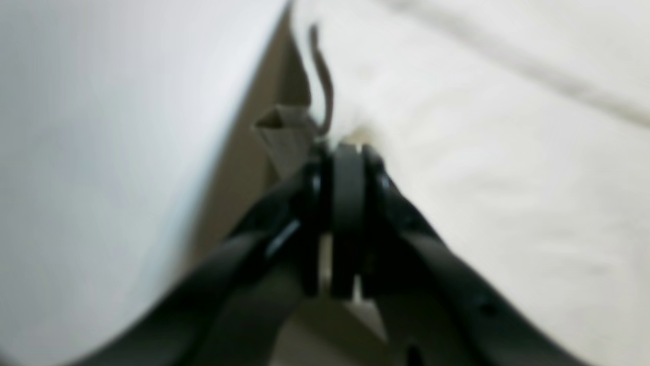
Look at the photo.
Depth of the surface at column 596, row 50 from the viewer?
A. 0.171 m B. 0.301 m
B
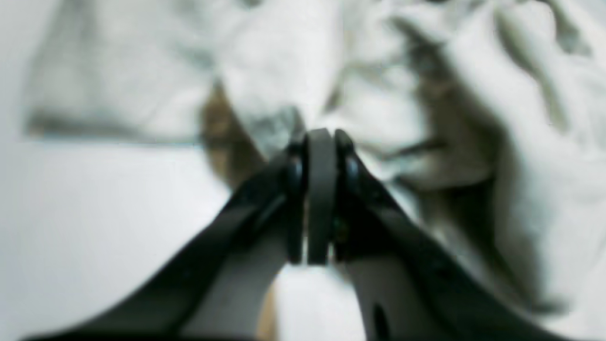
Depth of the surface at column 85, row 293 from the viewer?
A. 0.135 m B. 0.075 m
A
